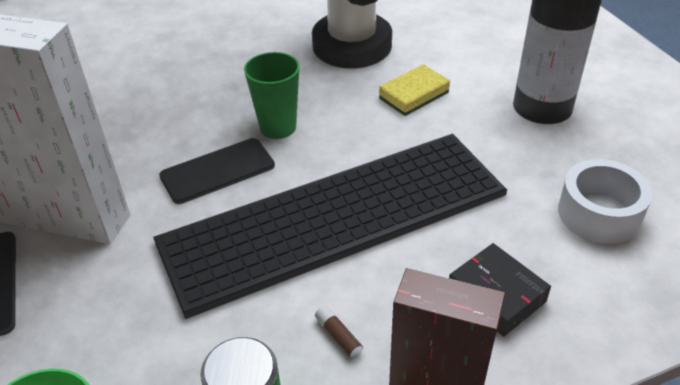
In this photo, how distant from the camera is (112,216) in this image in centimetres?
85.8

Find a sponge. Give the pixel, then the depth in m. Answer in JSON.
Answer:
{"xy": [414, 89], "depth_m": 1.046}

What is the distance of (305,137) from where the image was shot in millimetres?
1008

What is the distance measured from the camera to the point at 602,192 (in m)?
0.91

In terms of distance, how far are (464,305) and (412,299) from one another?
0.04 meters

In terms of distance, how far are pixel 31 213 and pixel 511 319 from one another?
58.7 centimetres

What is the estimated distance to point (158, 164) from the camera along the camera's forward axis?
3.195 feet

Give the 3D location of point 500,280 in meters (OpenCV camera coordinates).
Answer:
(0.178, 0.097, 0.775)

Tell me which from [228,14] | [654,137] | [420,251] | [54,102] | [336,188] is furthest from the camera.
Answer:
[228,14]

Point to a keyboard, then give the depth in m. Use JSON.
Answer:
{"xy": [321, 222], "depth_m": 0.862}

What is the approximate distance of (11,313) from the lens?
78.4cm

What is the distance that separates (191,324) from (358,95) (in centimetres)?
46.7

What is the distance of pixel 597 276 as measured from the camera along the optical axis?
81.4 centimetres

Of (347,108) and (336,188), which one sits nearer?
(336,188)

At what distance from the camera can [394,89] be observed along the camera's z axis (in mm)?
1047

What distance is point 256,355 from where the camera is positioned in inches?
23.81

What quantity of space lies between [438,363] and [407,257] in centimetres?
23.4

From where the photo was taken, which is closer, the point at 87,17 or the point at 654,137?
the point at 654,137

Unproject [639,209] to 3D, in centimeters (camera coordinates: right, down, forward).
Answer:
(35.3, 2.0, 82.3)
